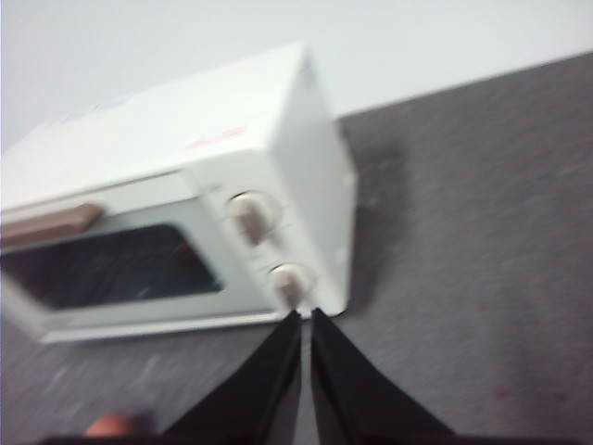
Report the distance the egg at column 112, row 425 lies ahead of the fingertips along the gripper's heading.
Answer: 0.163 meters or so.
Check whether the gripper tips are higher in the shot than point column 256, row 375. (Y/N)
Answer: Y.
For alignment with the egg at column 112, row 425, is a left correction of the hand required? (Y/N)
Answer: Y
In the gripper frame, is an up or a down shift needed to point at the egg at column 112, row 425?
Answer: You'd move down.
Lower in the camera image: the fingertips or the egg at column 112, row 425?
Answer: The egg at column 112, row 425 is lower in the camera image.
